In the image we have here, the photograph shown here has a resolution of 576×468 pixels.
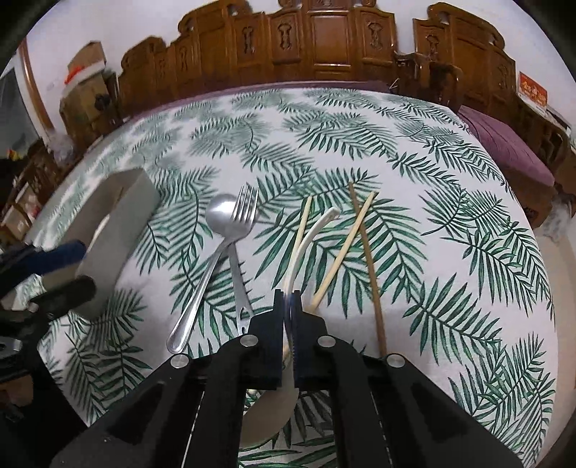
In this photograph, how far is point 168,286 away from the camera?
0.193 meters

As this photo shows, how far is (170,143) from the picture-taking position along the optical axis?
1.339 ft

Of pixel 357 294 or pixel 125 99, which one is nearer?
pixel 357 294

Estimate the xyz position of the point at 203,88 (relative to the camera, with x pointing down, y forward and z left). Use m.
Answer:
(-1.001, 1.111, 0.537)

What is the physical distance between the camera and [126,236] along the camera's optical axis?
219mm

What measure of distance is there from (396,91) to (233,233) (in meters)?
0.996

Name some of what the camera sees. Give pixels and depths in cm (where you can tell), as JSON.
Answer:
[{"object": "white plastic spoon", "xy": [305, 241]}, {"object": "steel spoon", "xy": [221, 211], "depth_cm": 22.0}, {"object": "steel fork", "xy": [241, 225], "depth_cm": 22.1}, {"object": "table", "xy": [323, 144], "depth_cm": 30.4}]

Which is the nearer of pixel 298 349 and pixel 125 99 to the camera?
pixel 298 349

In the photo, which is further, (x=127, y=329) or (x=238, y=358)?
(x=127, y=329)

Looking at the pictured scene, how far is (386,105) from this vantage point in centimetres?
40.1

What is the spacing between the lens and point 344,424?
0.043 m

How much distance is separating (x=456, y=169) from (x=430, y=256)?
0.188m

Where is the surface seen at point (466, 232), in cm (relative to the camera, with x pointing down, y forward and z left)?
(-1.1, 18.5, -19.8)

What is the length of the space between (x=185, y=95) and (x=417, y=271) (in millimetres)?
1644

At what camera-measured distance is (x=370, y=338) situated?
14.6 centimetres

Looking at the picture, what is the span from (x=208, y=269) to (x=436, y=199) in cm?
26.1

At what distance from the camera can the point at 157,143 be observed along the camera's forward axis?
431mm

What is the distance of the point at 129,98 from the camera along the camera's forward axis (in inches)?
48.05
